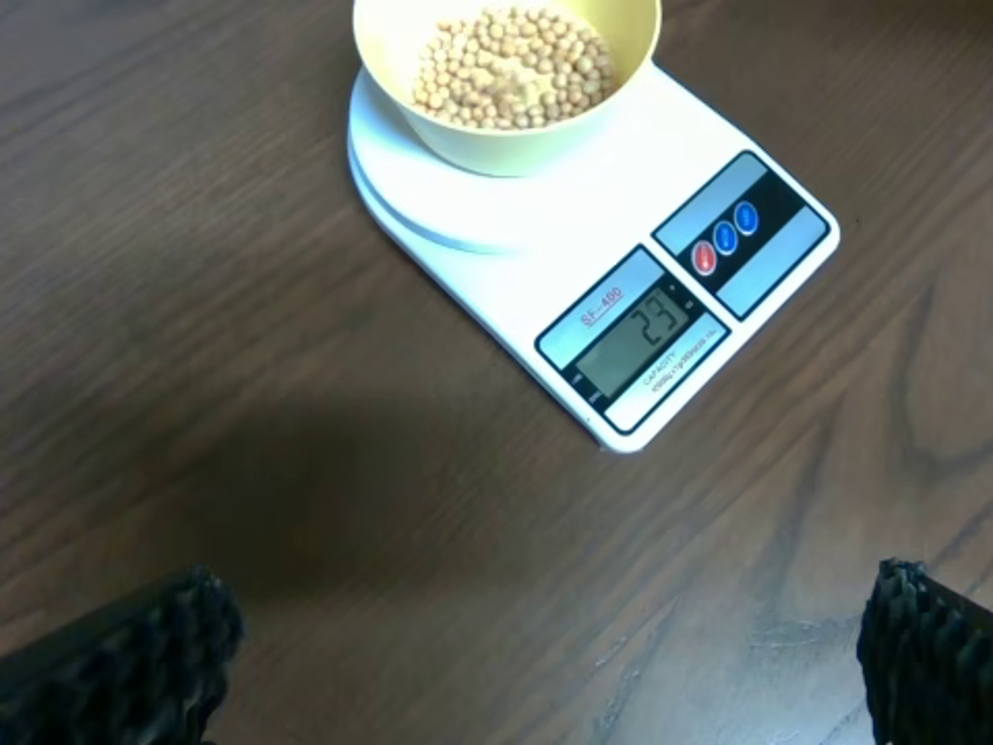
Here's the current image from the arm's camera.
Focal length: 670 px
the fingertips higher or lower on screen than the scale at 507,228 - Lower
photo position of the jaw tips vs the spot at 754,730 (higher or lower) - Higher
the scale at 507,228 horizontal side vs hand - Left
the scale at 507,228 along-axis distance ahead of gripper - 21 cm
